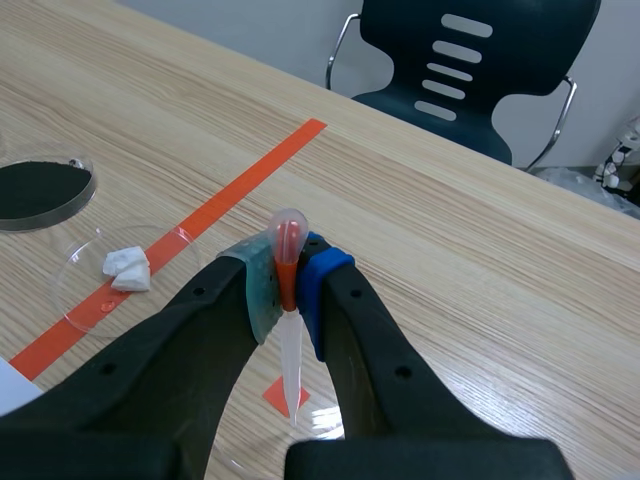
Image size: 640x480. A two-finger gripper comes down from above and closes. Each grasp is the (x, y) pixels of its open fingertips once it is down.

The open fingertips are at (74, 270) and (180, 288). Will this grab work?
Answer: Yes

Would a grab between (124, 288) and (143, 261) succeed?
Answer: No

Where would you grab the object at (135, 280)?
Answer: [[90, 289], [164, 258]]

